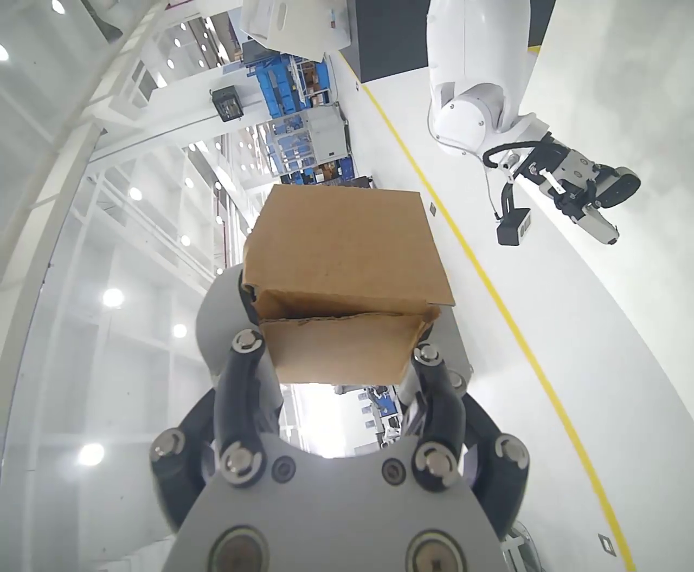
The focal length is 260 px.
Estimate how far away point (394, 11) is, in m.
0.784
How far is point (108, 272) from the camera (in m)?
5.000
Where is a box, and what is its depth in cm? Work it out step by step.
Position in the image: (343, 268)
Edge pixels: (243, 282), (449, 288)
Span in the image = sqrt((449 - 243)^2 + (288 - 282)^2) = 206 px
Physical span ≈ 7.9 cm
Depth = focal length * physical span / span in the image = 260 * 7.9 / 206 = 10.0 cm
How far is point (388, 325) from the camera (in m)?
0.100
